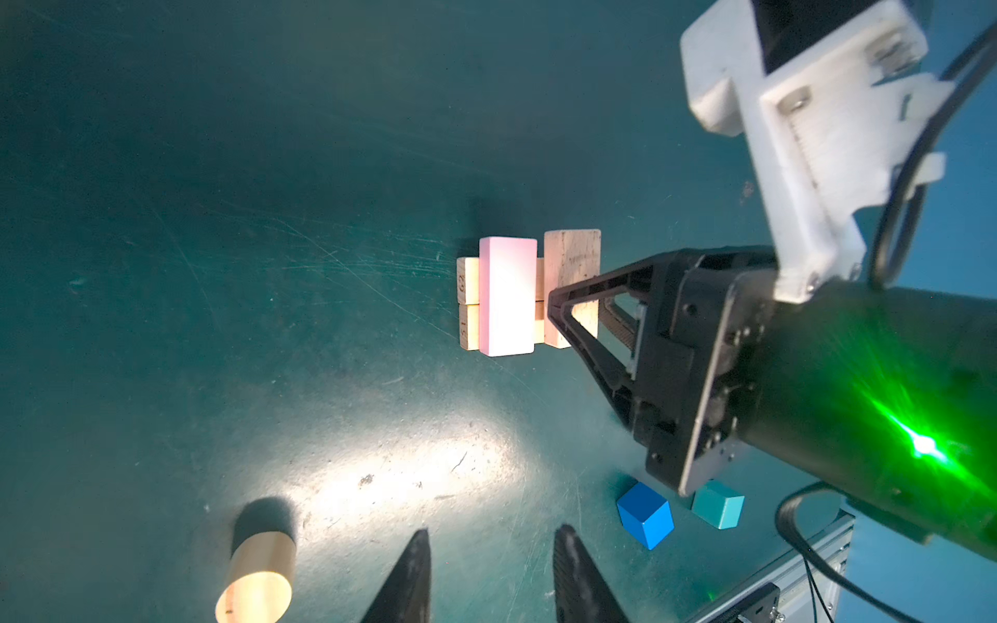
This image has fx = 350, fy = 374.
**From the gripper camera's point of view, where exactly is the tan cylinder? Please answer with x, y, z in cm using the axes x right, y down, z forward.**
-11.1, 11.4, 16.1

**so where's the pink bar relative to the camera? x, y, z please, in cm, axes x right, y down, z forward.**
0.8, -3.2, 18.9

